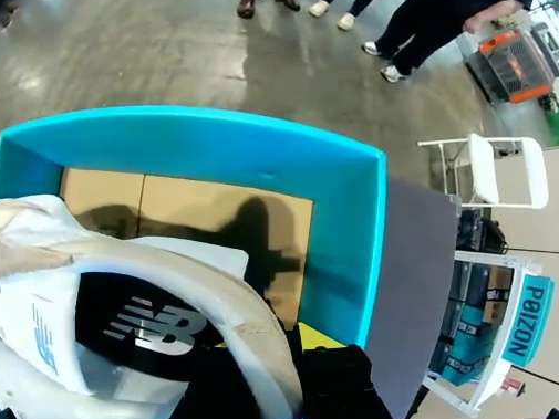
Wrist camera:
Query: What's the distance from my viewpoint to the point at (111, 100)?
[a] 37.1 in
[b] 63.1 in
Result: [a] 37.1 in
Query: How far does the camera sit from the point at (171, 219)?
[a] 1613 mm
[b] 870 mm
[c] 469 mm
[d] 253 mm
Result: [d] 253 mm
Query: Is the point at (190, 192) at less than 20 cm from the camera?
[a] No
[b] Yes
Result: [a] No
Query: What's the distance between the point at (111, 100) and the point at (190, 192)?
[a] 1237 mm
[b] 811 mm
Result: [a] 1237 mm
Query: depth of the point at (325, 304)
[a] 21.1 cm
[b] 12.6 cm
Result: [a] 21.1 cm
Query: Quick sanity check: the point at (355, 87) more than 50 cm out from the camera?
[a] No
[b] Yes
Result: [b] Yes
